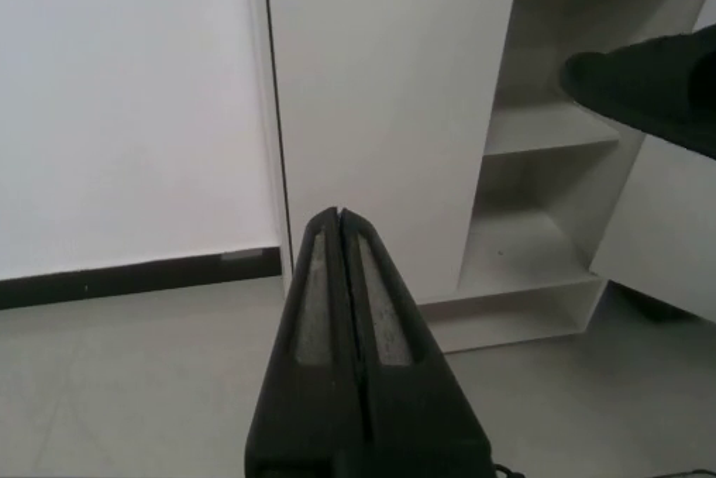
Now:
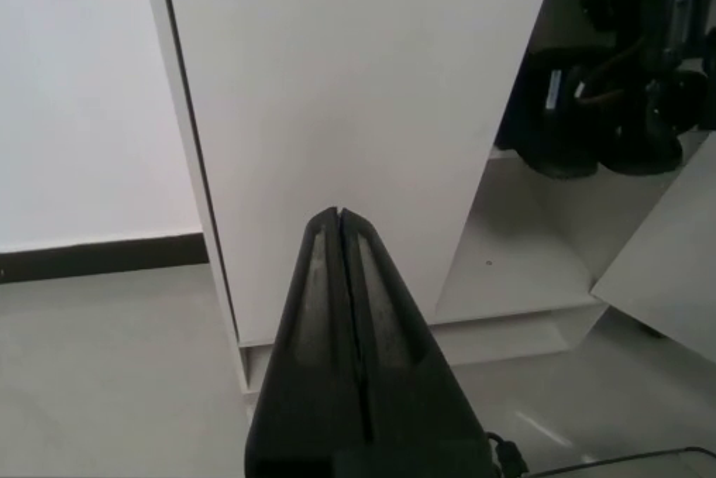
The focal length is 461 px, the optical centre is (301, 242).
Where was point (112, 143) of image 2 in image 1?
[192, 171]
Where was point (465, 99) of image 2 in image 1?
[470, 101]
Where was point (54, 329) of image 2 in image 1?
[135, 331]
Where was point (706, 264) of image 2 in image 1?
[668, 227]
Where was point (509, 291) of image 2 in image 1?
[519, 271]
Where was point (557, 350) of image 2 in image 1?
[567, 330]
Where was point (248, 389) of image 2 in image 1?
hidden
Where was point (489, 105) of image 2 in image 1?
[486, 105]
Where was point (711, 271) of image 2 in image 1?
[673, 232]
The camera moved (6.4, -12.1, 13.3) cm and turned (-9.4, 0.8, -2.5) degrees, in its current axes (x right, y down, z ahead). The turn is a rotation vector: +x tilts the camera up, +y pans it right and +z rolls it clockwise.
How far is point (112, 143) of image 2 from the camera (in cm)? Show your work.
Same point in image 1: (192, 171)
Lens distortion: small
Corrected for the turn = (192, 171) rotated by (9.4, -0.8, 2.5) degrees = (186, 85)
Shift in x = 186 - 112 = 74 px
Pixels from centre = 186 - 301 = -115 px
Depth = (focal length * move right - pixels from centre * move ahead) / shift = (461 * 6.4 - (-115) * 13.3) / 74 = (2950.4 - (-1529.5)) / 74 = 4479.9 / 74 = 60.5 cm
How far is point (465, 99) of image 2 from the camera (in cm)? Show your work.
Same point in image 1: (470, 101)
Lens distortion: small
Corrected for the turn = (470, 101) rotated by (9.4, -0.8, 2.5) degrees = (482, 22)
Shift in y = 22 - 99 = -77 px
Pixels from centre = 22 - 242 = -220 px
Depth = (focal length * move down - pixels from centre * move ahead) / shift = (461 * (-12.1) - (-220) * 13.3) / (-77) = (-5578.1 - (-2926)) / (-77) = -2652.1 / (-77) = 34.4 cm
